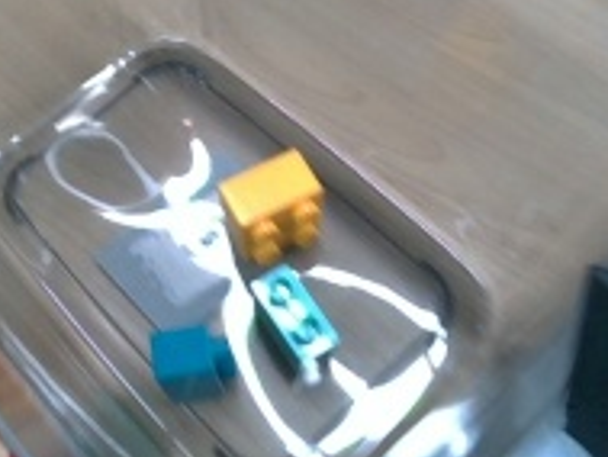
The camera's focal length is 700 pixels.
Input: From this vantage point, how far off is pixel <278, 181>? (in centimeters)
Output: 24 cm
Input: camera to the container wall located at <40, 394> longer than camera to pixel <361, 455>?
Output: No
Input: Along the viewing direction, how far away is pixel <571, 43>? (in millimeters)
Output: 185 mm
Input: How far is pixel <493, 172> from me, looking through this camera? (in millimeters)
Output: 251 mm
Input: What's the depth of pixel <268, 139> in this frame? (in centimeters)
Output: 30 cm
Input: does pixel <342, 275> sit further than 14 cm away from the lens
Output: Yes
